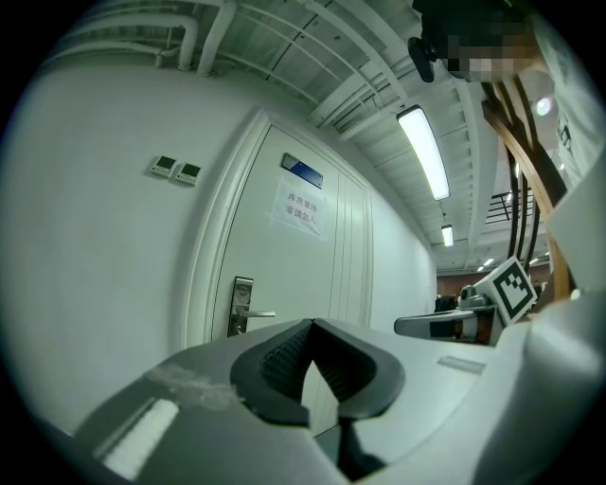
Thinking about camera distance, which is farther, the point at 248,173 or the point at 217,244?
the point at 248,173

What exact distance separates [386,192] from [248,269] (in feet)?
5.128

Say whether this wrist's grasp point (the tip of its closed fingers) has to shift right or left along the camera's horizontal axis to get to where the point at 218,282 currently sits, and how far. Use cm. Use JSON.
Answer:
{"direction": "left", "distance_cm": 32.8}

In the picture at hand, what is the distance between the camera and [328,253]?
2.570 feet

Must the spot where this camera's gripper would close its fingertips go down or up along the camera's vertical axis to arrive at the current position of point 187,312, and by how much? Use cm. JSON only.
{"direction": "down", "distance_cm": 17.3}

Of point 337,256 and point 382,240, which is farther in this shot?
point 382,240

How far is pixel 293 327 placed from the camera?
0.083 metres

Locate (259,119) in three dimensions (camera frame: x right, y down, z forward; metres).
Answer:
(-0.250, -0.683, 0.620)

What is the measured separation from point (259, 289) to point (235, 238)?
22.8 cm

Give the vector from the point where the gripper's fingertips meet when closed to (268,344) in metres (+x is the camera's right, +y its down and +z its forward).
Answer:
(-0.026, -0.004, -0.049)

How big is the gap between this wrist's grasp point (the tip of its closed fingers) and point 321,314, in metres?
0.673

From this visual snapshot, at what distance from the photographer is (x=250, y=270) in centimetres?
54.3

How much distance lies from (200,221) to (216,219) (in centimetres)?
5.9

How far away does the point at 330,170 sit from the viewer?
906 mm

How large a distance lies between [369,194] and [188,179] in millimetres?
1204

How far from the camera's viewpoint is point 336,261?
31.86 inches

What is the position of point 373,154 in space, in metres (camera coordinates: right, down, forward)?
(0.687, -0.903, 1.232)

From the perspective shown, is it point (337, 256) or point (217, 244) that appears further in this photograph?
point (337, 256)

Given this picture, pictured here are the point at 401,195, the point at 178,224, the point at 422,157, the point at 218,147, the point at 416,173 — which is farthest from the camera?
the point at 401,195

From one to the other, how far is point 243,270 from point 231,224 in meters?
0.190

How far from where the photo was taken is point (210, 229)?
0.459 m

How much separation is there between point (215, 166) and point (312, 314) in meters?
0.809

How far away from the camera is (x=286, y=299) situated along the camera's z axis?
0.610 meters

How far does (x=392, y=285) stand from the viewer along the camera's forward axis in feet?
3.857

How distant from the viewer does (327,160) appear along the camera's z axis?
90.2 cm

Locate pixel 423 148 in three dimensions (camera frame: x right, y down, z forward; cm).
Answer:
(84.9, -68.9, 73.7)

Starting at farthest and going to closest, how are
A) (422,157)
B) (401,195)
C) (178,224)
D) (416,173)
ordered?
(401,195), (416,173), (422,157), (178,224)
